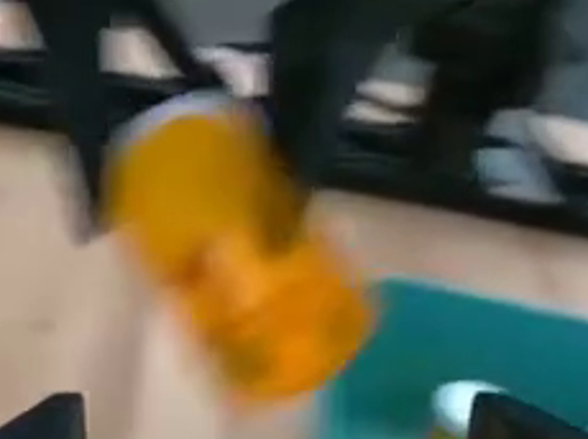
- If the column index for the white cap near <443, 401> were accidentally copied from the bottle near <205, 202>, would it be too large or too small, with columns numbered left to right?
A) too small
B) too large
- A
- If a portrait-mode effect kept the foreground crisp and blurred the background, which of the bottle near <205, 202> or the white cap near <443, 401> would end up blurrier?
A) the bottle
B) the white cap
- B
- Suppose one were moved onto the camera's line of sight to the other, both keeping their distances. Which of the white cap near <443, 401> or the bottle near <205, 202> would do the blocking?
A) the bottle
B) the white cap
- A
- In a mirrored copy of this image, which would be further left, the white cap near <443, 401> or the bottle near <205, 202>?
A) the bottle
B) the white cap
- B
